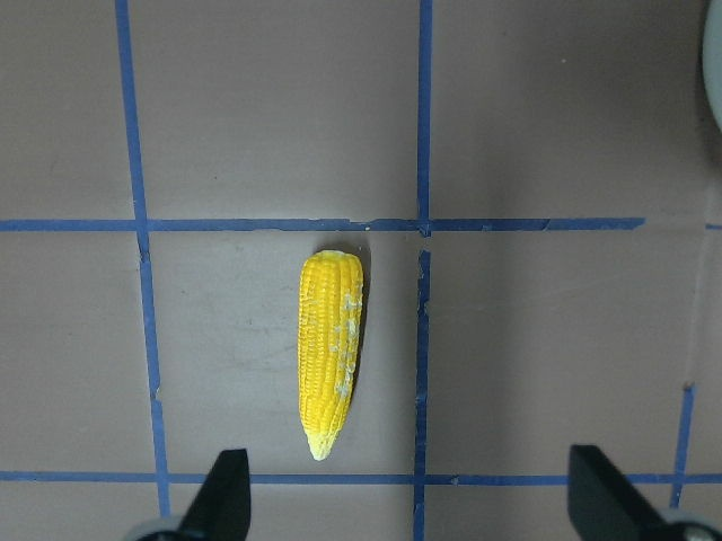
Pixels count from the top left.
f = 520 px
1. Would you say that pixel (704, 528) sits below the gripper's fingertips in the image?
Yes.
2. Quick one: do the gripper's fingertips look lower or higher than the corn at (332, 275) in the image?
Lower.
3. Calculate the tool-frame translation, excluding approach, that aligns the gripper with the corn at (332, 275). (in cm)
Left: 3.7 centimetres / up: 2.9 centimetres.
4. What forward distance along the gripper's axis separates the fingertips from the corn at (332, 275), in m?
0.250 metres.
